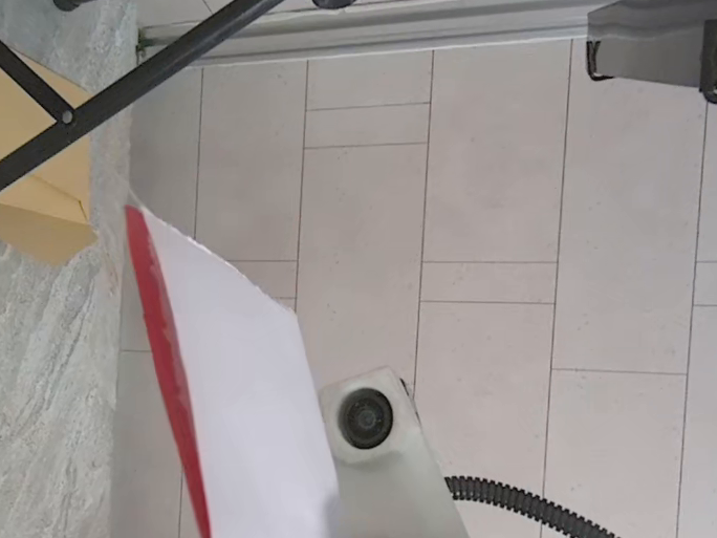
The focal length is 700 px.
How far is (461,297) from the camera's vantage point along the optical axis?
0.712 meters

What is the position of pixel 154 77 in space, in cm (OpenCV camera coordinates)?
(-11.4, -9.5, 40.0)

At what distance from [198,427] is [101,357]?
566mm

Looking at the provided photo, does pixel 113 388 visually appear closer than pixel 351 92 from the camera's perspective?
Yes

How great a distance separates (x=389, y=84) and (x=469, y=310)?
0.231 m

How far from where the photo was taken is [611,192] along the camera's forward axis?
700 millimetres

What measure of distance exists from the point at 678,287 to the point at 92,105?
52.8cm

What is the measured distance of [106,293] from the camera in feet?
2.206

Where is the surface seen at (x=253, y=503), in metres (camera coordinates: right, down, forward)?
(-0.024, 0.050, 0.149)

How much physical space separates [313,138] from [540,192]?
9.23 inches

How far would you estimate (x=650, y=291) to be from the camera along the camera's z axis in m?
0.679

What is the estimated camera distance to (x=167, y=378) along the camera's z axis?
0.468 feet

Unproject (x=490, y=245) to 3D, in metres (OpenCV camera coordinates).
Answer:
(0.125, -0.014, 0.714)

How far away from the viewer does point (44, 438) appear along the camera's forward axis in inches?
22.41

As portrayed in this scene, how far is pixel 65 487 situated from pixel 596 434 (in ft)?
1.627

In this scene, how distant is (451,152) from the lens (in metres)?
0.736

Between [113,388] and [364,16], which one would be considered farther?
[364,16]

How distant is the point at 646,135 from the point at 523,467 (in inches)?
12.11

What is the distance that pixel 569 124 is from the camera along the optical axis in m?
0.717

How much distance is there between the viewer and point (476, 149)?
28.80 inches
